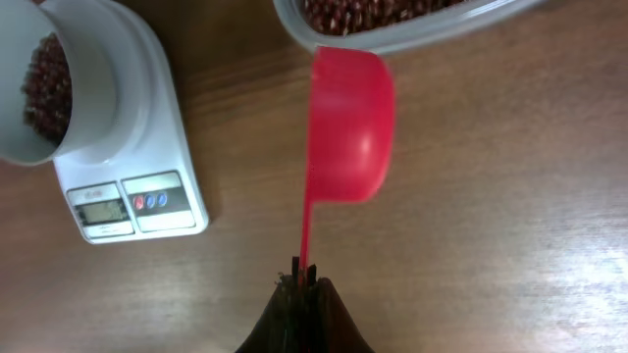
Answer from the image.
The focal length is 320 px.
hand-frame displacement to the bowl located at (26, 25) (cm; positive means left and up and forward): (+22.6, +7.6, +20.4)
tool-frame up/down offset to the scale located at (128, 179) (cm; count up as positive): -5.5
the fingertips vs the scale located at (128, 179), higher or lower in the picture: lower
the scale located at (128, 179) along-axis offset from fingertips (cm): 19.5
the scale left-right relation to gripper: left
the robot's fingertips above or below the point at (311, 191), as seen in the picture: below
